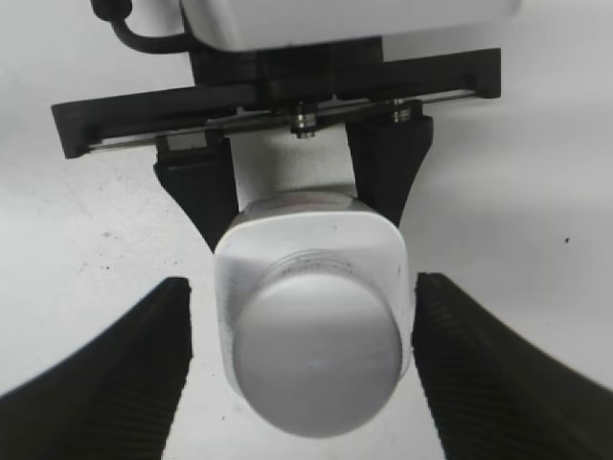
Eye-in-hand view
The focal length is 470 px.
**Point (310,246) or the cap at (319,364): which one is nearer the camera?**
The cap at (319,364)

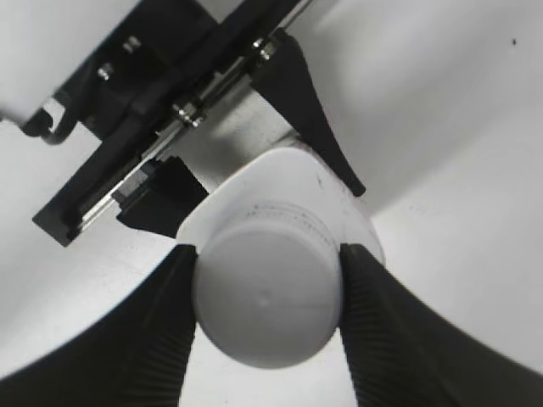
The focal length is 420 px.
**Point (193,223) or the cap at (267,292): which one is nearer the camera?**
The cap at (267,292)

